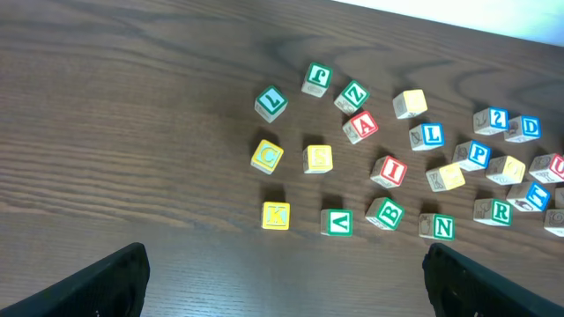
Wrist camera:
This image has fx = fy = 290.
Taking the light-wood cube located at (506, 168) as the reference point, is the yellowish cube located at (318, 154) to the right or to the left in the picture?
left
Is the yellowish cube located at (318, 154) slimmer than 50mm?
yes
